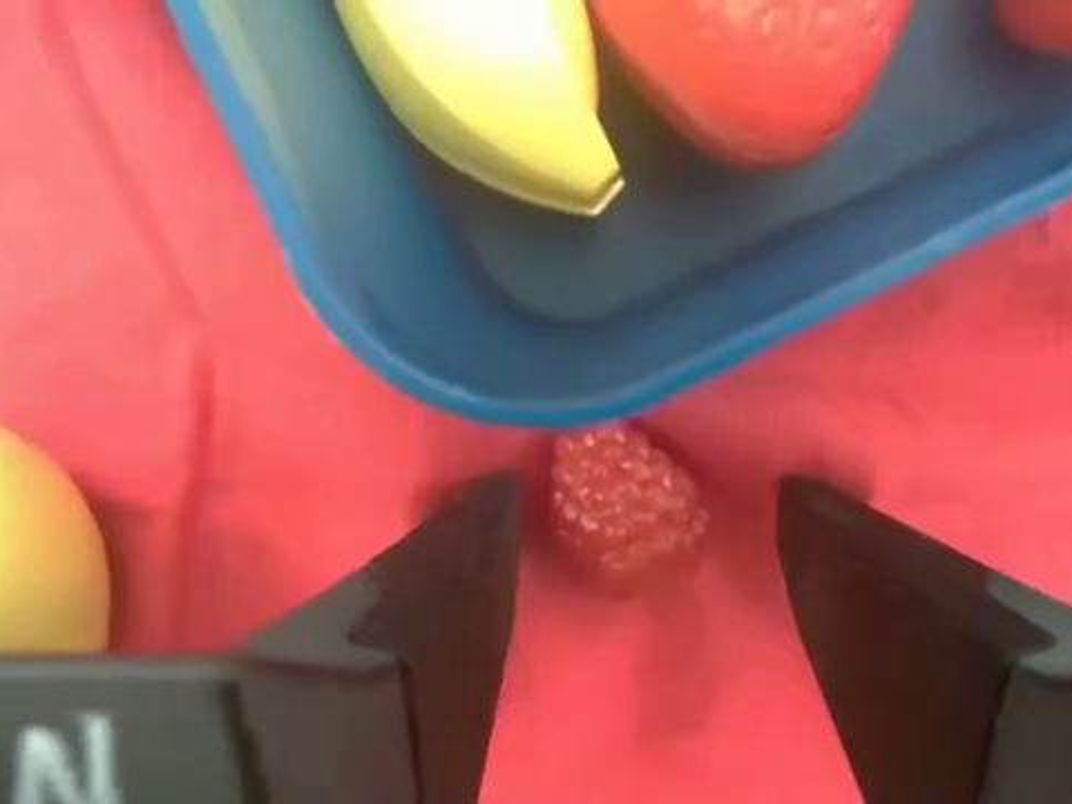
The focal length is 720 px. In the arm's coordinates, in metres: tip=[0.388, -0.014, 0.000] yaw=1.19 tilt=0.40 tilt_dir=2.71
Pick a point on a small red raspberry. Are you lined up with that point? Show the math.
Small red raspberry: at (626, 503)
Where the gripper would land: (634, 519)
Error right in the image ≈ -0.001 m
Error up in the image ≈ 0.002 m
Image right, in the arm's axes = (cos(yaw), sin(yaw)) = (cos(1.19), sin(1.19)) = (0.372, 0.928)
Image up, in the arm's axes = (-sin(yaw), cos(yaw)) = (-0.928, 0.372)
Move = error right × image right + error up × image up = -0.001 × (0.372, 0.928) + 0.002 × (-0.928, 0.372) = (-0.002, 0.000) m
Target = tip + move = (0.388, -0.014) + (-0.002, 0.000) = (0.386, -0.014) m
Length of the move = √((-0.002)² + 0.000²) = 0.002 m
Lined up (within 0.02 m)? 0.002 < 0.02, so yes
